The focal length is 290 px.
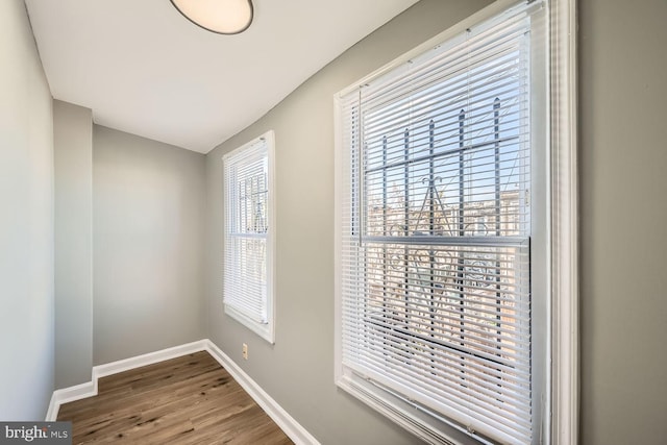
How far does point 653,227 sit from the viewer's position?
0.69 metres

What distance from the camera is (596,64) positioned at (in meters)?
0.77

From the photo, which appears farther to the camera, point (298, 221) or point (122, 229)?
point (122, 229)

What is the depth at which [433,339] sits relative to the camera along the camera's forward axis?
112 centimetres

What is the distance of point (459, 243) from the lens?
1.06 meters

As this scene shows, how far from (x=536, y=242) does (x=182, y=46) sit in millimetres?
1874

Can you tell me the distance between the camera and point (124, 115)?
2.49 m

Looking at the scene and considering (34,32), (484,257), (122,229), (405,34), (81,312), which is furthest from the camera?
(122,229)

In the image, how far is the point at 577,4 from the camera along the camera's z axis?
2.64ft

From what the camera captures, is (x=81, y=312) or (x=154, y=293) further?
(x=154, y=293)

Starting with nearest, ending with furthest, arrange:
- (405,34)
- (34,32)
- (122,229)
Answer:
(405,34) < (34,32) < (122,229)

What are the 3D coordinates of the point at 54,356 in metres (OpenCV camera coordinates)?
(-2.24, 1.08, 2.30)

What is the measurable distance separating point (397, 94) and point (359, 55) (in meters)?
0.39

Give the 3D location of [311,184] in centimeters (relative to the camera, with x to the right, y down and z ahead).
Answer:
(-14, -23, 178)

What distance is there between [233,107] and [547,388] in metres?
2.41

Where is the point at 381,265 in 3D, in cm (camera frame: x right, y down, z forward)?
(23, 20, 135)

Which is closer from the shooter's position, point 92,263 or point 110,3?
point 110,3

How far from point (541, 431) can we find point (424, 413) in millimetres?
415

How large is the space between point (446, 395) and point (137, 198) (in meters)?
3.21

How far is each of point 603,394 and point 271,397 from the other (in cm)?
203

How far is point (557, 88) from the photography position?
0.82 m

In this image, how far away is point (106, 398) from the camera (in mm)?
2379

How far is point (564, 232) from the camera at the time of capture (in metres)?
0.80
